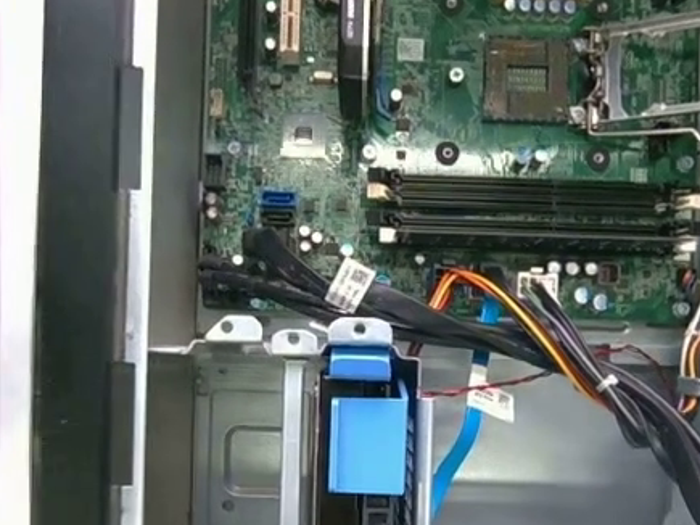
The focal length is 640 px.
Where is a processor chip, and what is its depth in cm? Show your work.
Pixel: (528, 70)
Edge pixels: (484, 78), (566, 82)
Span in the image = √((566 - 484)² + (82 - 78)²) = 82 px
Real span ≈ 4.1 cm
Distance = focal length × real span / span in the image = 640 × 4.1 / 82 = 32.0 cm
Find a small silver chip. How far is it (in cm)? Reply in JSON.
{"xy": [409, 49], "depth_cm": 31.5}
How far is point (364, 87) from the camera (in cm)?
25.7
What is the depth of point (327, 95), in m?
0.31
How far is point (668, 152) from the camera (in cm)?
31.3
